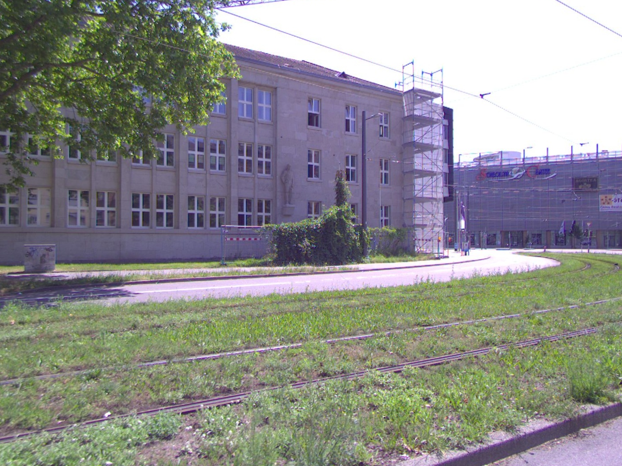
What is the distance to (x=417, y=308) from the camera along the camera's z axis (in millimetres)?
7815

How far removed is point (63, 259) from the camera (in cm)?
1865

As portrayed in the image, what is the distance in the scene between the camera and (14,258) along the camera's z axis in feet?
58.7

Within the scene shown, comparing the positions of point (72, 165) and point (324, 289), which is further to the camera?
point (72, 165)

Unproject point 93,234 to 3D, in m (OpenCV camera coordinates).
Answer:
(-11.77, 0.09, 22.80)

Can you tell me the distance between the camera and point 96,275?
13724 millimetres

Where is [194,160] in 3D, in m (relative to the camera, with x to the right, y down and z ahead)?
(-7.20, -4.33, 26.50)

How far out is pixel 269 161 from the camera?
96.1 ft

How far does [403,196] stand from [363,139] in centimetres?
520

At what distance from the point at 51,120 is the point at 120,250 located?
302 inches

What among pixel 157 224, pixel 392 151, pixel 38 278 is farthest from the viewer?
pixel 392 151

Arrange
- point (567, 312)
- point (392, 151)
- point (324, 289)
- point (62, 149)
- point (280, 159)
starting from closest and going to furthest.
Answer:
point (567, 312)
point (324, 289)
point (62, 149)
point (280, 159)
point (392, 151)

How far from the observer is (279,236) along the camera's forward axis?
2333cm

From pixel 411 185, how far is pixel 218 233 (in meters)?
17.4

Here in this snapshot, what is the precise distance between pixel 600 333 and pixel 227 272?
12.5 metres

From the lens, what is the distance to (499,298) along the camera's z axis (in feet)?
31.6

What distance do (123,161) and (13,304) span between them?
18.0 meters

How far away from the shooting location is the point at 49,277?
41.9 feet

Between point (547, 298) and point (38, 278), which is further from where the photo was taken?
point (38, 278)

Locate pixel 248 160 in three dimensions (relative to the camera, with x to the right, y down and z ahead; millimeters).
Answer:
(-4923, -5460, 33842)

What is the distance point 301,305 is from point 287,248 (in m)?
15.7

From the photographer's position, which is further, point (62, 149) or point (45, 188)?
point (45, 188)

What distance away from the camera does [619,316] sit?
7.01m
